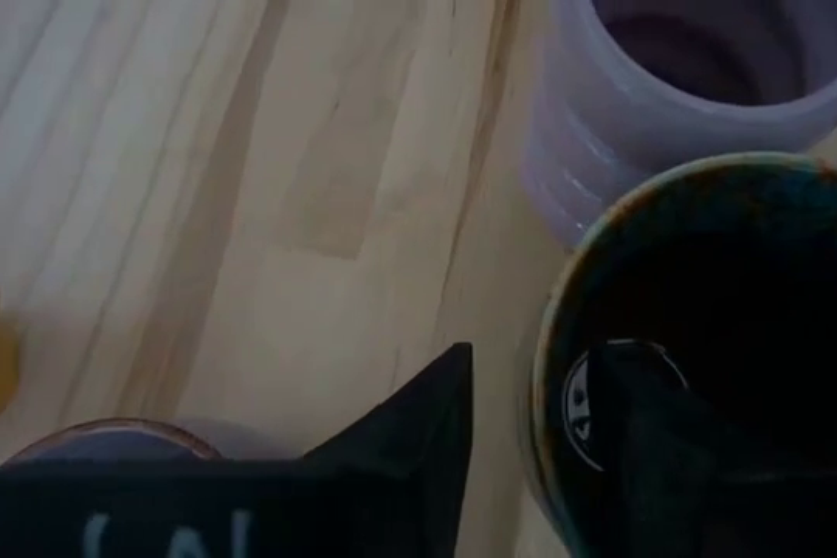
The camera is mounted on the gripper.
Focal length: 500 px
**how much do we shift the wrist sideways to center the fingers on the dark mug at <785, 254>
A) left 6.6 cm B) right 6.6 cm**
B

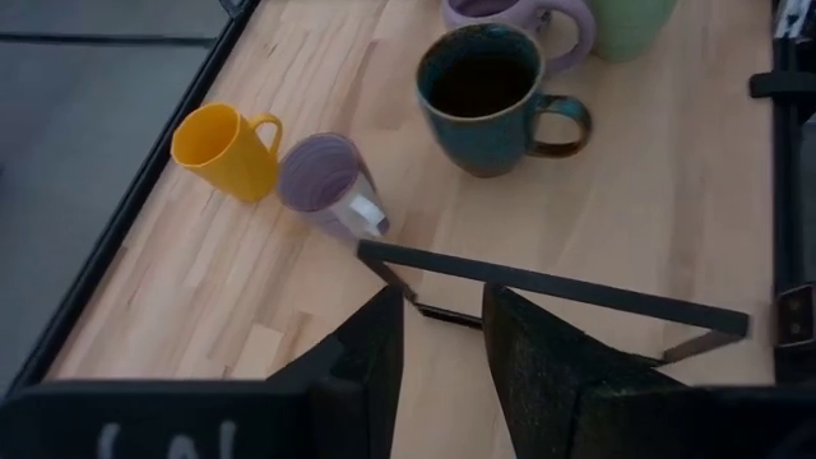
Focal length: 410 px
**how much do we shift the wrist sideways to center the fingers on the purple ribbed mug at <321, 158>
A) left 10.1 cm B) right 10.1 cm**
A

